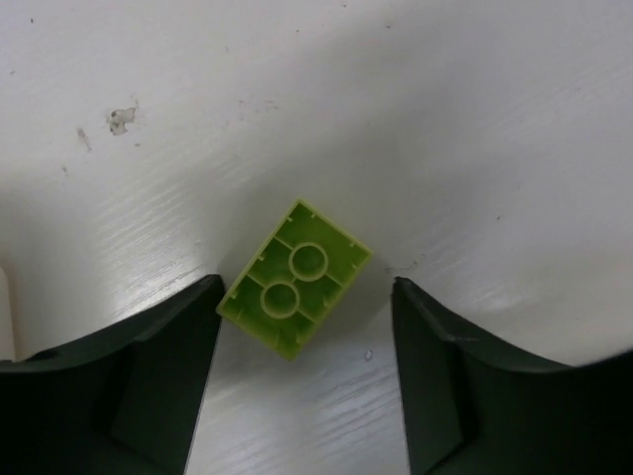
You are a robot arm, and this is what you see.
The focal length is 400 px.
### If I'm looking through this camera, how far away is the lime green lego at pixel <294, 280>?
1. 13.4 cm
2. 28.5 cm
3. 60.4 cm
1

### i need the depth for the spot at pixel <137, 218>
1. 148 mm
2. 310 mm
1

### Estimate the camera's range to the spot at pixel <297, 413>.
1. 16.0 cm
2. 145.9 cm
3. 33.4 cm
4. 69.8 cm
1

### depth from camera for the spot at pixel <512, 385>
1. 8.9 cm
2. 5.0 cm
2

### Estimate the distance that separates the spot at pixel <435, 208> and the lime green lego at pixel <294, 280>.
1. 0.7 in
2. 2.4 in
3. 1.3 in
2

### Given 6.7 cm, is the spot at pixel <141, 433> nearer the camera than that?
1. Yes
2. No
2

